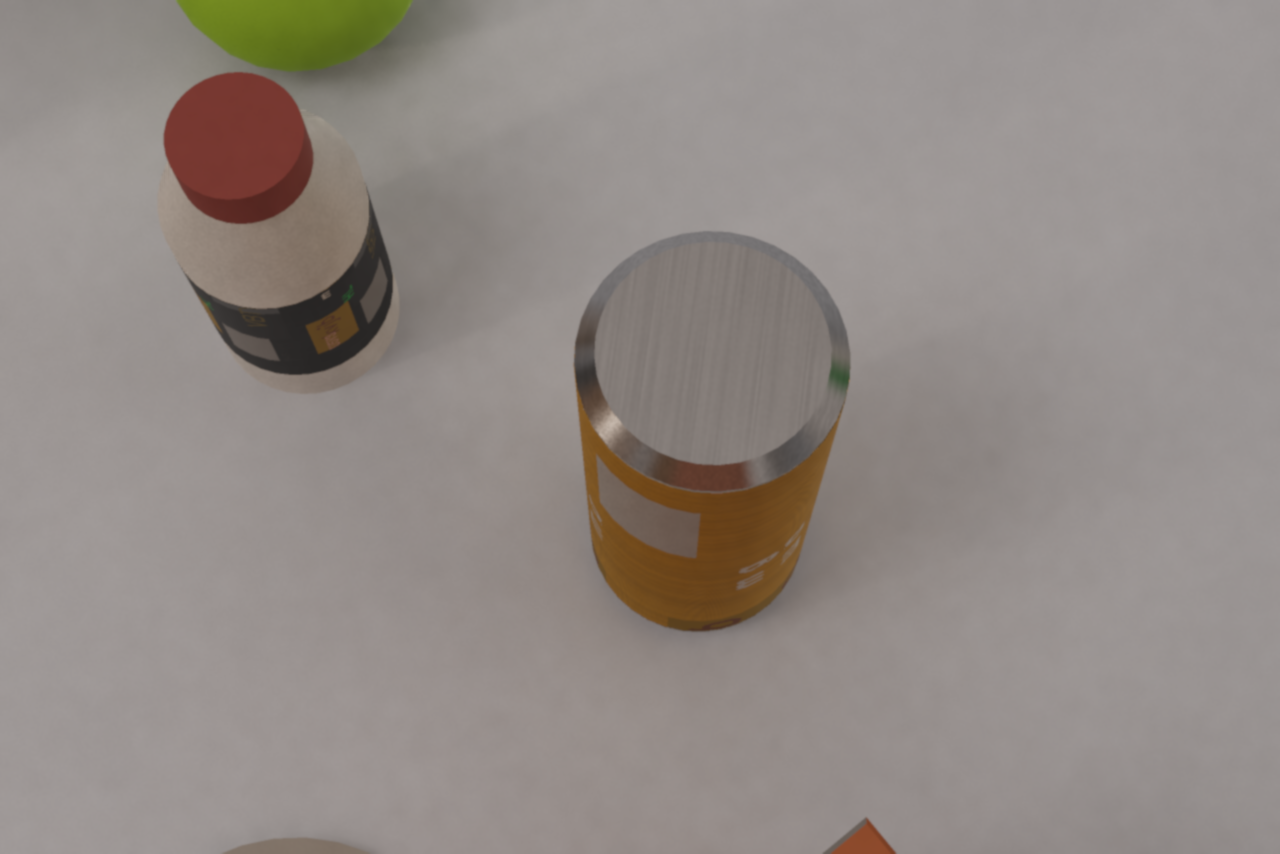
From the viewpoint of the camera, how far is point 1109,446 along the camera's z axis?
0.518 meters

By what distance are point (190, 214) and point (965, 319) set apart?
203 millimetres

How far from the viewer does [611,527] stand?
1.444ft

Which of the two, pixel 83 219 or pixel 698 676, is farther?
pixel 83 219

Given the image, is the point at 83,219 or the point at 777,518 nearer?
the point at 777,518

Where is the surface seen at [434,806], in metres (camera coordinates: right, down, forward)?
(-0.050, 0.092, 0.491)

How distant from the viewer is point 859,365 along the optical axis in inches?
20.67

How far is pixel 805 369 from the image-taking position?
0.383 metres

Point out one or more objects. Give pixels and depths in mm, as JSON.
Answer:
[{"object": "can", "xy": [706, 423], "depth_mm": 379}]

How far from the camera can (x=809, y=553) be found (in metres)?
0.510

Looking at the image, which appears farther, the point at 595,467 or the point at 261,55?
the point at 261,55

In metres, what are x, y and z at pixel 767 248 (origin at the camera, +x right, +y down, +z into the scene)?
(0.025, -0.035, 0.392)

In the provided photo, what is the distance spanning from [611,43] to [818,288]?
0.186 meters

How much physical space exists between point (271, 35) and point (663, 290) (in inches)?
6.77

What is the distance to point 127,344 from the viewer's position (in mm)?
527

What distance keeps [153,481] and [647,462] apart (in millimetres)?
185

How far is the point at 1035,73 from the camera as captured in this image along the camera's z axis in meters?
0.551

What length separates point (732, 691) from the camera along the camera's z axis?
1.638 ft
